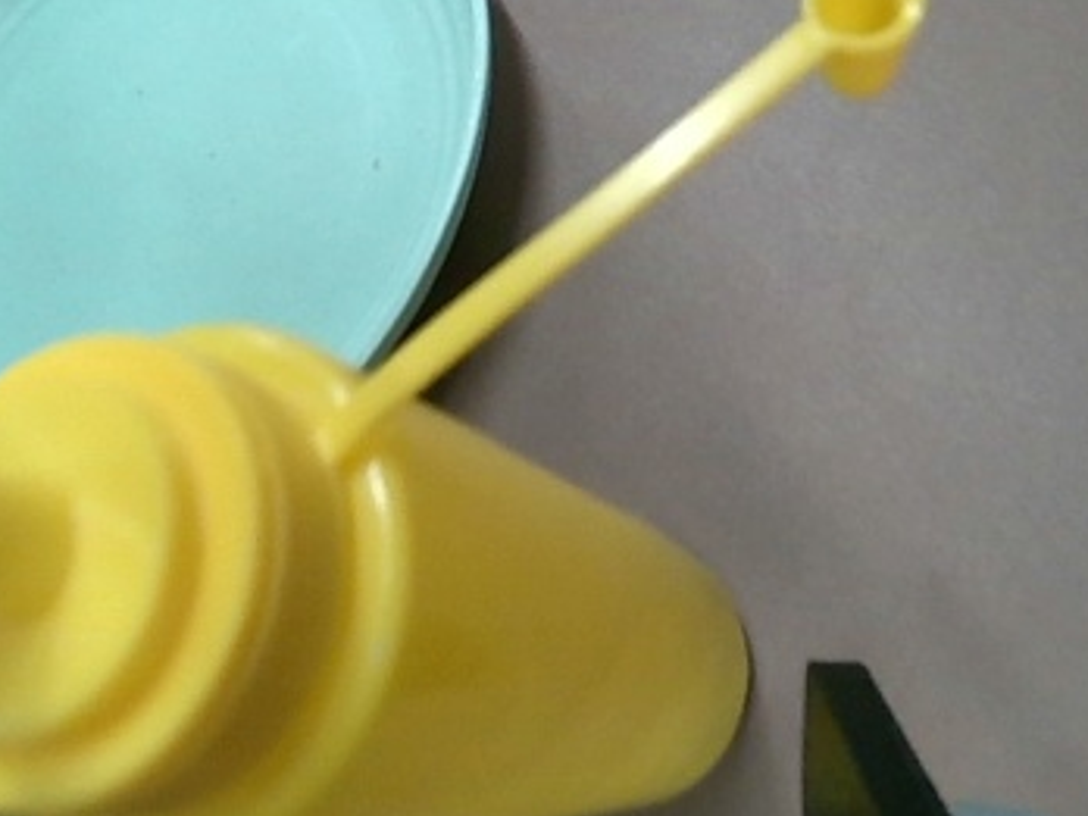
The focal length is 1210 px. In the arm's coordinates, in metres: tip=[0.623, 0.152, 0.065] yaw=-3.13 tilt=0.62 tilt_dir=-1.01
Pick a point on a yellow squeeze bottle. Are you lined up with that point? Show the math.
Yellow squeeze bottle: at (314, 614)
Where the gripper would land if lowered vertically: (459, 686)
Offset right in the picture ≈ 0.022 m (measured in the arm's xy plane; from this camera angle, the point appears left of the landing spot)
Offset up in the picture ≈ 0.001 m
Picture right, in the arm's axes = (cos(yaw), sin(yaw)) = (cos(-3.13), sin(-3.13)) = (-1.000, -0.012)
Picture up, in the arm's axes = (-sin(yaw), cos(yaw)) = (0.012, -1.000)
Move = offset right * picture right + offset up * picture up = 0.022 * (-1.000, -0.012) + 0.001 * (0.012, -1.000) = (-0.022, -0.001) m
Target = tip + move = (0.623, 0.152) + (-0.022, -0.001) = (0.601, 0.151) m
Length of the move = sqrt((-0.022)^2 + (-0.001)^2) = 0.022 m
Lined up (within 0.02 m)? 0.022 >= 0.02, so no
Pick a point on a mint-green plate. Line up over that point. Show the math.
Mint-green plate: at (126, 117)
Where the gripper would land if lowered vertically: (459, 686)
Offset right in the picture ≈ -0.121 m
Offset up in the picture ≈ 0.144 m
Picture right, in the arm's axes = (cos(yaw), sin(yaw)) = (cos(-3.13), sin(-3.13)) = (-1.000, -0.012)
Picture up, in the arm's axes = (-sin(yaw), cos(yaw)) = (0.012, -1.000)
Move = offset right * picture right + offset up * picture up = -0.121 * (-1.000, -0.012) + 0.144 * (0.012, -1.000) = (0.123, -0.143) m
Target = tip + move = (0.623, 0.152) + (0.123, -0.143) = (0.746, 0.009) m
Length of the move = sqrt(0.123^2 + (-0.143)^2) = 0.189 m
Lined up before the move (within 0.02 m)? 0.189 >= 0.02, so no
